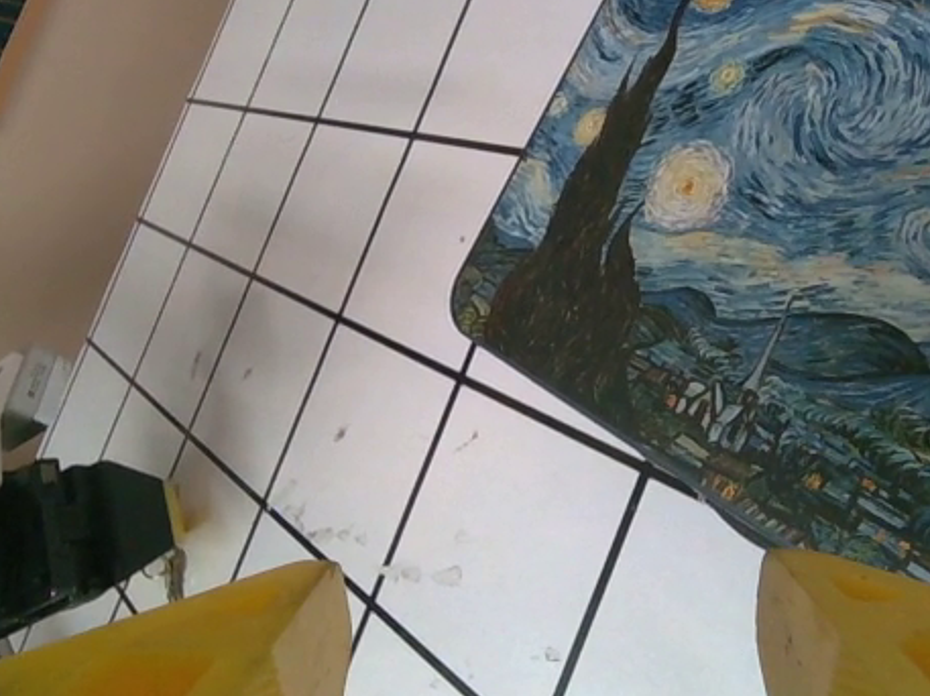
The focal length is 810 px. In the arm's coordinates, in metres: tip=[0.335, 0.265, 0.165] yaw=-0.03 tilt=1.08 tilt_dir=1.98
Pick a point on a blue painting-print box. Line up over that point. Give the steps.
Blue painting-print box: at (837, 222)
Where the gripper would land: (927, 646)
Gap right in the picture ≈ 0.022 m, ignoring height (the point only appears left of the landing spot because of the viewpoint)
Gap up in the picture ≈ 0.077 m
Picture right, in the arm's axes = (cos(yaw), sin(yaw)) = (cos(-0.03), sin(-0.03)) = (1.000, -0.030)
Picture up, in the arm's axes = (-sin(yaw), cos(yaw)) = (0.030, 1.000)
Move = gap right × picture right + gap up × picture up = 0.022 × (1.000, -0.030) + 0.077 × (0.030, 1.000) = (0.024, 0.076) m
Target = tip + move = (0.335, 0.265) + (0.024, 0.076) = (0.359, 0.341) m
Length of the move = √(0.024² + 0.076²) = 0.080 m
Lined up to begin with (within 0.02 m)? 0.080 ≥ 0.02, so no
